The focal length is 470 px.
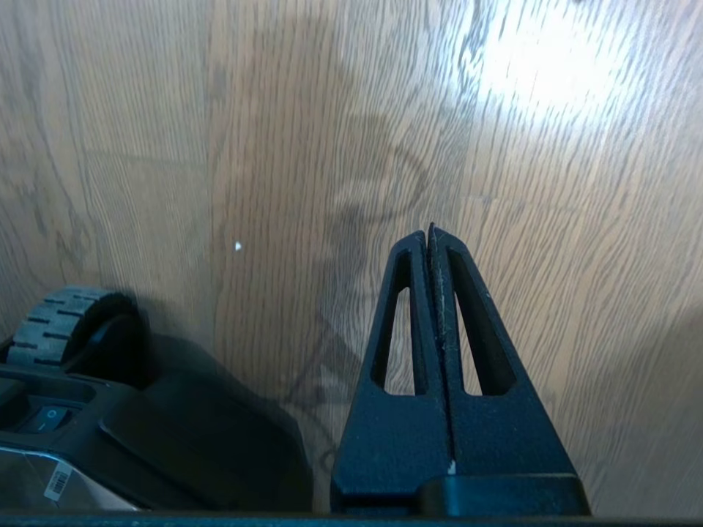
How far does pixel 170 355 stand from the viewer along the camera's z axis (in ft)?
1.907

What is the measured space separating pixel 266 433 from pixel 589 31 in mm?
512

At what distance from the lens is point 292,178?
476 millimetres

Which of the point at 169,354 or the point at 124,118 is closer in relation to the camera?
the point at 124,118

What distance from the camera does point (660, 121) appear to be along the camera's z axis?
411 mm

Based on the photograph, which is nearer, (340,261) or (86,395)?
(86,395)

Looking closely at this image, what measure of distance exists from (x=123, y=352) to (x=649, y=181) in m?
0.563

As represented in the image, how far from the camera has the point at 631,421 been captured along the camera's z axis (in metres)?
0.541

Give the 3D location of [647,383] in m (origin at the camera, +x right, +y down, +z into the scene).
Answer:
(0.344, 0.139, 0.517)

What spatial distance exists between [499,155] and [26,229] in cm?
51.2

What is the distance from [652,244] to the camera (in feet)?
1.492

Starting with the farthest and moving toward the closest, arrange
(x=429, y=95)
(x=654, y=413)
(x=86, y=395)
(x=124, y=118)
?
(x=654, y=413) → (x=124, y=118) → (x=429, y=95) → (x=86, y=395)

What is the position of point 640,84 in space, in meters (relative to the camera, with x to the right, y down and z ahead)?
(0.261, -0.162, 0.401)

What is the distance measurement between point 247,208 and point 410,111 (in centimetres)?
19.3

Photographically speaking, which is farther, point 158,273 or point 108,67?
point 158,273

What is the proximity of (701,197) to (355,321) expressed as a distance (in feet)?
1.234

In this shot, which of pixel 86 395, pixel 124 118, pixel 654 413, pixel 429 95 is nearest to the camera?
pixel 86 395

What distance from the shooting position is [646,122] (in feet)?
1.352

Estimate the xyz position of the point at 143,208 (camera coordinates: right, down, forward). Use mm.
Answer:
(-218, -58, 511)

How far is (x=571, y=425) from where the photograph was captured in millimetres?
553

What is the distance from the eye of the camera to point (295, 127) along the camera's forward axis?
45.6 centimetres

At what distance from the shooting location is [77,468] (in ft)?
1.035

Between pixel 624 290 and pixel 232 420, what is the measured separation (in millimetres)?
435
